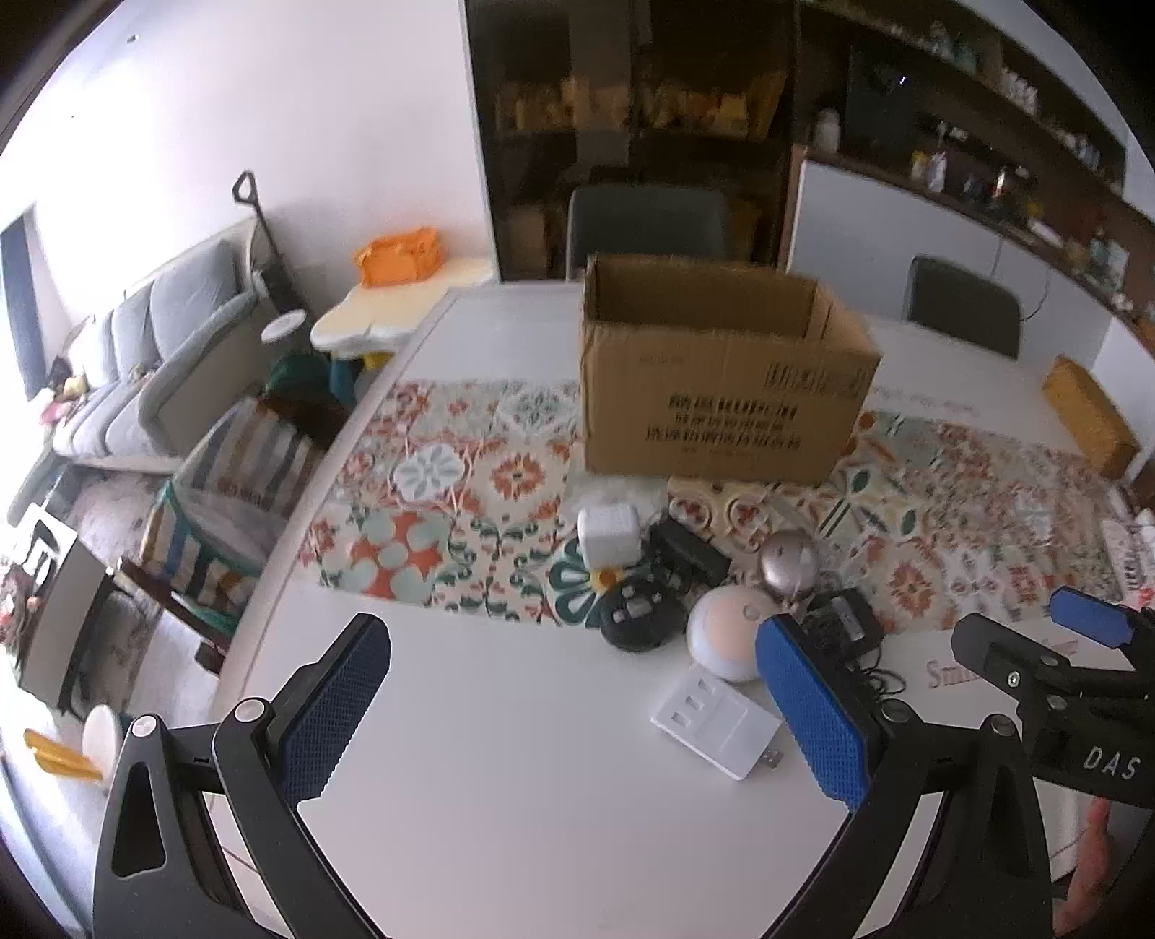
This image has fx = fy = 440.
Q1. Would a line sliding down from the top of the photo reach the white cube charger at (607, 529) before the white adapter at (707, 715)?
A1. Yes.

Q2. Which word should not go in the gap of 'in real life, the cardboard box at (715, 370) is ___ than the white adapter', bigger or smaller?
A2. Smaller.

Q3. From a fixed spot the same distance from both, which of the cardboard box at (715, 370) or the white cube charger would need more zoom to fill the frame?
A3. The white cube charger.

